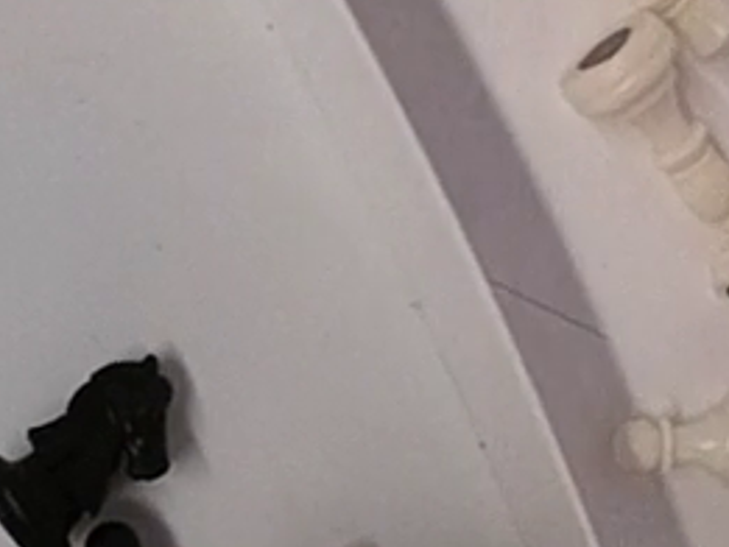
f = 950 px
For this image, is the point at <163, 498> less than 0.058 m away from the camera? No.
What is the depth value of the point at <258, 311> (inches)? 5.4 in.
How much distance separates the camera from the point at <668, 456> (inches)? 5.6 in.
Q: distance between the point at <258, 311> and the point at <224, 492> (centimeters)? 2.7 cm.
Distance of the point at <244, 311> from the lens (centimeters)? 13.7 cm.
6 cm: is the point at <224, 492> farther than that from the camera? Yes.
